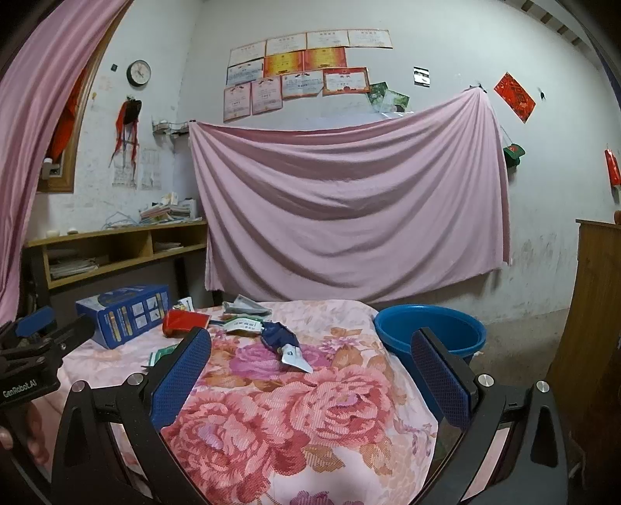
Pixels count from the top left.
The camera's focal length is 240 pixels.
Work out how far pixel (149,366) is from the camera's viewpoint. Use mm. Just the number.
250

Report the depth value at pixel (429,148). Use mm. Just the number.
1079

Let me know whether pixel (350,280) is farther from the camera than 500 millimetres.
Yes.

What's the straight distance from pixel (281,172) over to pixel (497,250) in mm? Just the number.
1305

